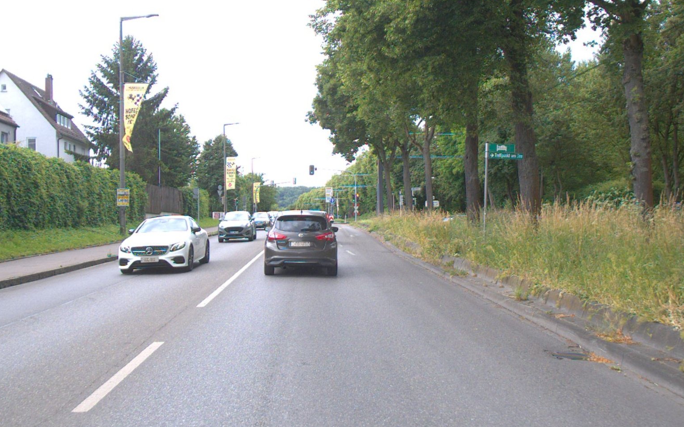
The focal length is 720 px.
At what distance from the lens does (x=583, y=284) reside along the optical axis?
32.2ft

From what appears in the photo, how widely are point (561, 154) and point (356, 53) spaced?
3687 cm

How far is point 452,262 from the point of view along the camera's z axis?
18721mm

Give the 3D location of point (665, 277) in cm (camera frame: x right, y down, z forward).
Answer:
(390, 73, 880)

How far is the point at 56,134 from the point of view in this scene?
65.2 meters

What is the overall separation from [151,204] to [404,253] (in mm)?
31631

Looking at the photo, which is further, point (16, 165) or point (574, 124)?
point (574, 124)

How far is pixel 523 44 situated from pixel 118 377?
14688 mm

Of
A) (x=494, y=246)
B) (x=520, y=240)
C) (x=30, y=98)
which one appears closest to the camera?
(x=520, y=240)

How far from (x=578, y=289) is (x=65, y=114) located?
66.2 metres

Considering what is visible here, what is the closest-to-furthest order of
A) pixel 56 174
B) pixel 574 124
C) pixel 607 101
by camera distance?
pixel 56 174 → pixel 607 101 → pixel 574 124

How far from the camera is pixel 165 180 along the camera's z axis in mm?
59039

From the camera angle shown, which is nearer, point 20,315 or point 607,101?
point 20,315

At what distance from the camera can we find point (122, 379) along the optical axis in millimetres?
6491

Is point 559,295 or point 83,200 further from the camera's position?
point 83,200

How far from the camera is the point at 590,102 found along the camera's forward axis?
44093 millimetres

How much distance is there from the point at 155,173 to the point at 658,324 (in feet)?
179

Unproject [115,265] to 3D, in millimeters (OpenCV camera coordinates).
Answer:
(-7213, 1576, 22771)

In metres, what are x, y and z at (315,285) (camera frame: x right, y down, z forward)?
(-0.55, 1.43, 14.92)

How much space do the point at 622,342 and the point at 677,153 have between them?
34213 mm

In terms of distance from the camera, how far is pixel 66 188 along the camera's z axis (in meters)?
33.2

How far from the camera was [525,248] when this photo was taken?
13.7m

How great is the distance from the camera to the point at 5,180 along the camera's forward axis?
26.1m
